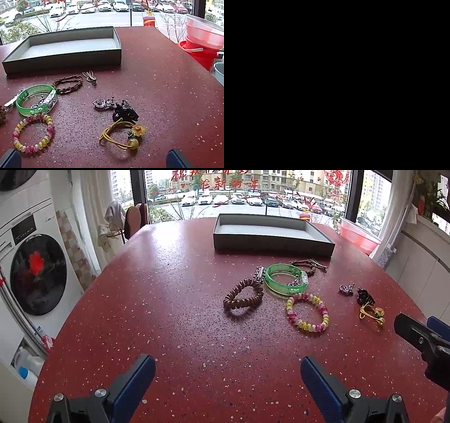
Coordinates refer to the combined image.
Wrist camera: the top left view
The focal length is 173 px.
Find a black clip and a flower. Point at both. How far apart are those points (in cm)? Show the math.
Black clip: at (124, 112), depth ≈ 23.5 cm
Flower: at (122, 134), depth ≈ 22.6 cm
Gap across the image ≈ 2.9 cm
Depth gap = 23.5 - 22.6 = 0.9 cm
Distance = sqrt(gap across the image^2 + depth gap^2) = sqrt(2.9^2 + 0.9^2) = 3.0 cm
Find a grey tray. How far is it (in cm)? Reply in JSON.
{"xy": [66, 56], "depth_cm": 37.1}
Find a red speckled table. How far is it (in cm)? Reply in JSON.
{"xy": [181, 106], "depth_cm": 25.6}
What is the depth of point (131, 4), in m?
1.156
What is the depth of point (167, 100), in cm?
27.1
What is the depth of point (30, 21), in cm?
123.7
